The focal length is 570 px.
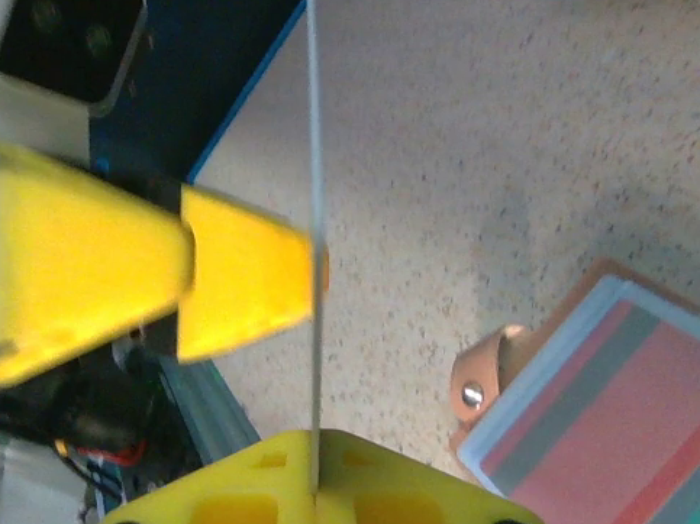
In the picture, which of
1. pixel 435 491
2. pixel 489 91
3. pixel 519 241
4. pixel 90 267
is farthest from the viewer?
pixel 489 91

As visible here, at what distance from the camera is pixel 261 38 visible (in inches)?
28.02

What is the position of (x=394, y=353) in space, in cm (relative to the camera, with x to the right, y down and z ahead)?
(2.3, 4.9, 30.6)

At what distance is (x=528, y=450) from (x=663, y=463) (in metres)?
0.04

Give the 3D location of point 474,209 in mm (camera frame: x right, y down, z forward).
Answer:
(67, -29, 314)

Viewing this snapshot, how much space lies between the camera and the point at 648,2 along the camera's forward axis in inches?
11.65

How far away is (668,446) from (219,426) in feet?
0.93

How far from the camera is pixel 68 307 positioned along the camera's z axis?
10.1cm

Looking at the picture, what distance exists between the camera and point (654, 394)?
19.8 centimetres

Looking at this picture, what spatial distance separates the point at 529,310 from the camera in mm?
261

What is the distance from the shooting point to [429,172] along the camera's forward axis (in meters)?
0.36

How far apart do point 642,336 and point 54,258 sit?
0.637ft

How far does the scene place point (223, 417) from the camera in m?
0.39

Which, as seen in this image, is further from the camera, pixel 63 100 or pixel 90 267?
pixel 63 100

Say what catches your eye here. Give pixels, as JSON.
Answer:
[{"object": "teal-green credit card", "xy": [315, 158]}]

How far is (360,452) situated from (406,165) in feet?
1.02

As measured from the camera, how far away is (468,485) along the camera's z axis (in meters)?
0.07

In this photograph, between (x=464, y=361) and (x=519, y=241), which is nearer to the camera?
(x=464, y=361)
